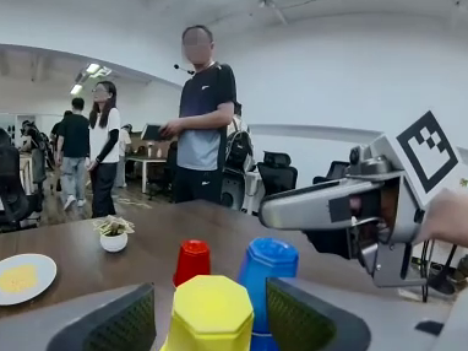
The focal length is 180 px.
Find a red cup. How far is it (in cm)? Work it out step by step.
Pixel: (191, 263)
Endpoints: (177, 263), (210, 263)
Apparent size = 210 − 177 = 33 px
True size ≈ 5.6 cm
Depth = focal length × true size / apparent size = 180 × 5.6 / 33 = 30.5 cm
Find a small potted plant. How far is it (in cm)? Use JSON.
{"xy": [112, 235], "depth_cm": 38.2}
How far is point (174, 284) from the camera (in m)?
0.310
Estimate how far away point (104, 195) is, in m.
1.625
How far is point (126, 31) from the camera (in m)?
2.074
